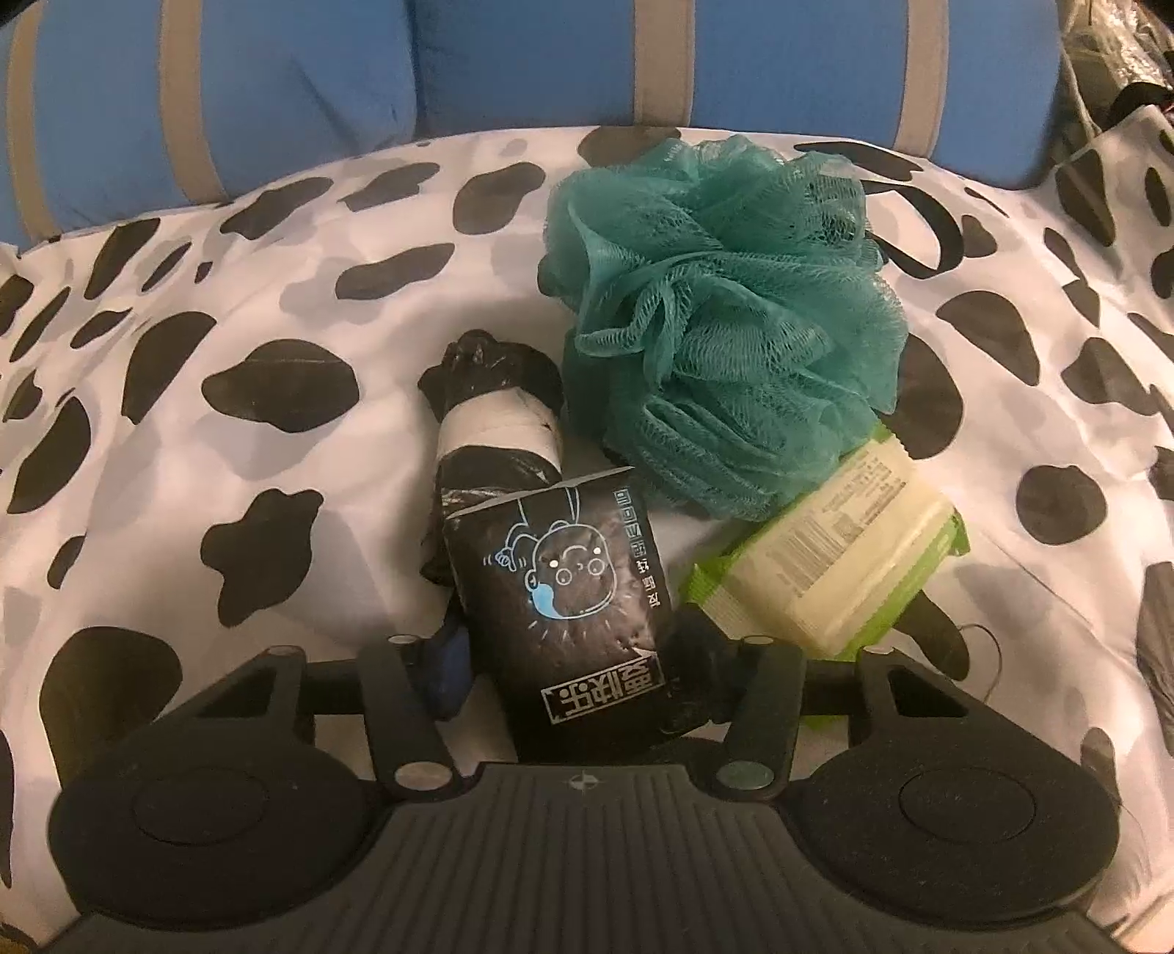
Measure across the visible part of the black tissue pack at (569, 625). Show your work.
True size ≈ 4.8 cm
Opposite edges: (477, 652), (668, 596)
Apparent size = √((668 − 477)² + (652 − 596)²) = 199 px
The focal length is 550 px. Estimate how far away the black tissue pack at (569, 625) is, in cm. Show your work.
Depth = focal length × true size / apparent size = 550 × 4.8 / 199 = 13.3 cm
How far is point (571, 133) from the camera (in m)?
0.346
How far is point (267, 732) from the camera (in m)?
0.063
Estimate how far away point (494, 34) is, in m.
0.295
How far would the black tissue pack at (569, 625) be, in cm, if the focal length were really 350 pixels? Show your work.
Depth = focal length × true size / apparent size = 350 × 4.8 / 199 = 8.4 cm
